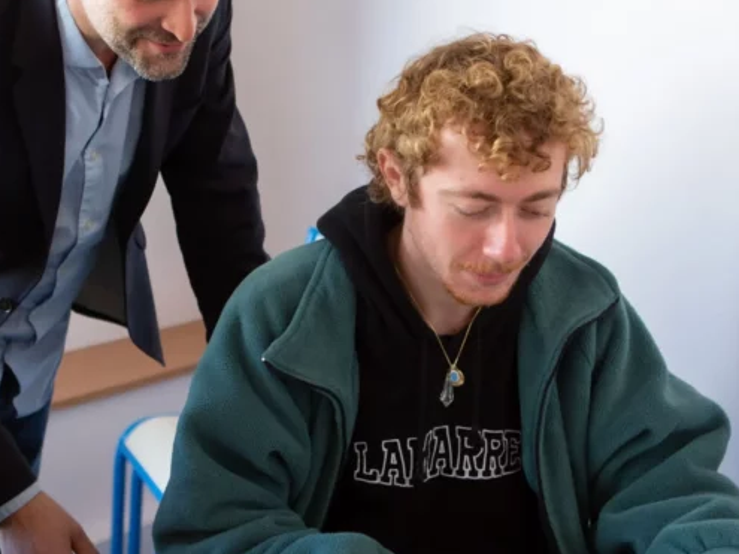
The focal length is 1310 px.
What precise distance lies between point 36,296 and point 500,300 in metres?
0.67

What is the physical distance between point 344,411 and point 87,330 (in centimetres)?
151

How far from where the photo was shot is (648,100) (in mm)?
1815

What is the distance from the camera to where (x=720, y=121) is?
1.71m

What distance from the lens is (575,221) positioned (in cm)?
200

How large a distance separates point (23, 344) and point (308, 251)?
54cm

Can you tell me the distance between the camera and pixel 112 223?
1.76 m

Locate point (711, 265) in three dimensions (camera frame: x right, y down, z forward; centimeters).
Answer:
(45, -2, 177)

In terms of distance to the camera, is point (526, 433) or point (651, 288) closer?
point (526, 433)

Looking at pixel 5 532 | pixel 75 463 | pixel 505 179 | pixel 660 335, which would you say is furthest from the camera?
pixel 75 463

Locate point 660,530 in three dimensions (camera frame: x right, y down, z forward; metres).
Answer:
(0.30, 0.26, 1.39)

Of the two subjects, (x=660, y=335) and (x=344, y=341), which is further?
(x=660, y=335)

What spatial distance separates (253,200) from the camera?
6.19ft

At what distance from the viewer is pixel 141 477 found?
2000mm

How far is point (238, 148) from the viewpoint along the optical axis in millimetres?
1847

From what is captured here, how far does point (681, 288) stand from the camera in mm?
1824

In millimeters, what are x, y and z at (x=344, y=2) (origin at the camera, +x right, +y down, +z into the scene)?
(-48, -519, 2454)

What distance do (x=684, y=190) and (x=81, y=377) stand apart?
136 cm

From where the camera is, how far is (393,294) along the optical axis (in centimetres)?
143

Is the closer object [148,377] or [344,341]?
[344,341]

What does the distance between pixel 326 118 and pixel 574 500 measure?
1.27 meters

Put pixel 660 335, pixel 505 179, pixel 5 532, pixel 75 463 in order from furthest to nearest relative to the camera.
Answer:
pixel 75 463 → pixel 660 335 → pixel 5 532 → pixel 505 179

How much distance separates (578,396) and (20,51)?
757mm
